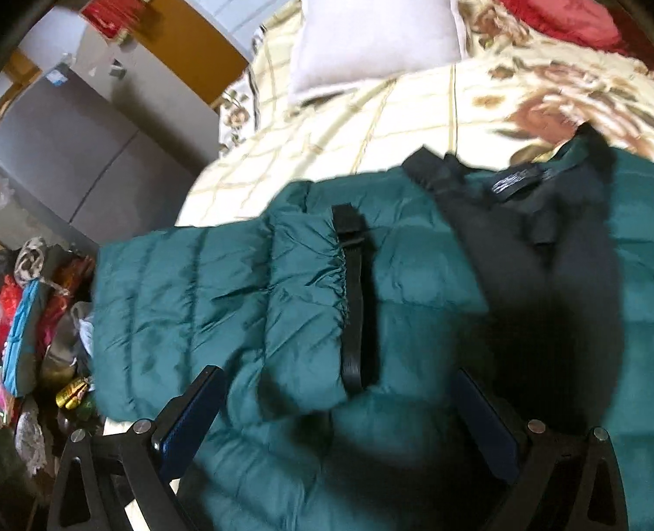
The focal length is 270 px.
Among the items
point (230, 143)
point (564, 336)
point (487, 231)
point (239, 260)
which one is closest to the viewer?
point (564, 336)

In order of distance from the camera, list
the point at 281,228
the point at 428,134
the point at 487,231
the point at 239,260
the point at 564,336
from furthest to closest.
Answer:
the point at 428,134, the point at 281,228, the point at 239,260, the point at 487,231, the point at 564,336

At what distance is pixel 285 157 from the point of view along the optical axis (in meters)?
0.407

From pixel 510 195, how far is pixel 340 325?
12.5 centimetres

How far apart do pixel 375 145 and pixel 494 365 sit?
10.41 inches

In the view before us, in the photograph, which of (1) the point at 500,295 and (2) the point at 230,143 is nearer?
(1) the point at 500,295

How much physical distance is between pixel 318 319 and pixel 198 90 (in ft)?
4.343

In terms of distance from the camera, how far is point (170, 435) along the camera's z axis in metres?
0.058

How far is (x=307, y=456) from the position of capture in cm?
11.6

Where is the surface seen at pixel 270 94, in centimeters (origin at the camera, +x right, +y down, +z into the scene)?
(-15.8, -48.6, 63.4)

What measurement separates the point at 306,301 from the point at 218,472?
139 mm

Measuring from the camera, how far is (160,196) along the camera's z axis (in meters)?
1.031

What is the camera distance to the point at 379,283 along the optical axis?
15.3cm

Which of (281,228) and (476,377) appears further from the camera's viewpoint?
(281,228)

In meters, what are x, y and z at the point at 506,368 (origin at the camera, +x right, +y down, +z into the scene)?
(0.078, 0.043, 0.092)

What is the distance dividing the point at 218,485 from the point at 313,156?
0.367 m

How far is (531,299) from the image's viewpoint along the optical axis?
92mm

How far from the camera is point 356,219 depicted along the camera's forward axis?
6.12 inches

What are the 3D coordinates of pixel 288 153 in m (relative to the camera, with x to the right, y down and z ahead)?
(-0.064, -0.184, 0.411)

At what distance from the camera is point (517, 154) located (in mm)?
174

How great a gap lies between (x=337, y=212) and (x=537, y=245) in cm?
11.6

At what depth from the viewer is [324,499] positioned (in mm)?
96
